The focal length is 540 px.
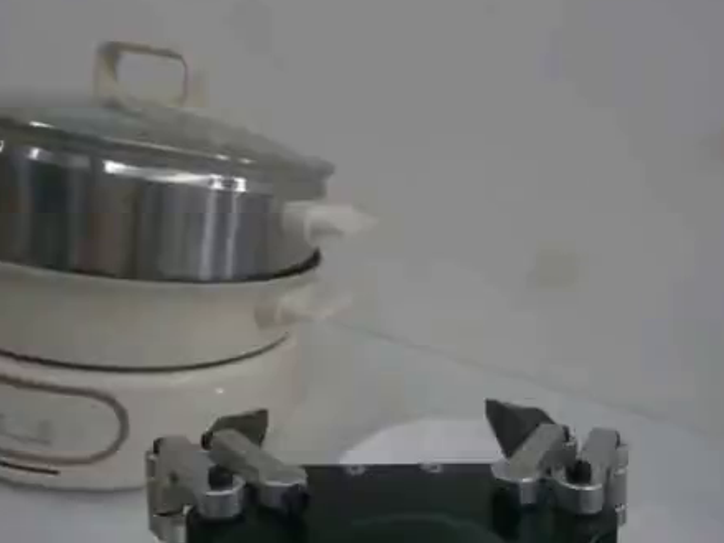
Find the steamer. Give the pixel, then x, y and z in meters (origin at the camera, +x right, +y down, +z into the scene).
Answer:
[96, 215], at (-0.141, -0.030, 0.283)

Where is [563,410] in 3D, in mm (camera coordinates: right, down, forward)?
(232, 160, 618)

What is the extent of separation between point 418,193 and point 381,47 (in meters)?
0.182

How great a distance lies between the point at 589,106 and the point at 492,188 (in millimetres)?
136

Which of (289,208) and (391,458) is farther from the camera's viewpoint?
(391,458)

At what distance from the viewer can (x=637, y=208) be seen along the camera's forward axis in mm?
602

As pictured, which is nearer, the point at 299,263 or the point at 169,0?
the point at 299,263

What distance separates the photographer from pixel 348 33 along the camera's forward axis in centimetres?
66.7

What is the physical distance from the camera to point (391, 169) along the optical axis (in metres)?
0.683

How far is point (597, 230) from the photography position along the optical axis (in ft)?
2.029

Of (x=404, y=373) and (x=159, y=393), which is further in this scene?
(x=404, y=373)

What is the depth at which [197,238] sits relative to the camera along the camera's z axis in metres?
0.306

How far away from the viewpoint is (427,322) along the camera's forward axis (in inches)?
27.64

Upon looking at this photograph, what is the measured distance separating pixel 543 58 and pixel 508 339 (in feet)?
1.078

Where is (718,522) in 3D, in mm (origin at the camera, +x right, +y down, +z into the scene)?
(306, 215, 454)

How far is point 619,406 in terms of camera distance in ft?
2.140

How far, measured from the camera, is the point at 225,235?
0.316 meters

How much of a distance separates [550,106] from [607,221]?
0.478 feet
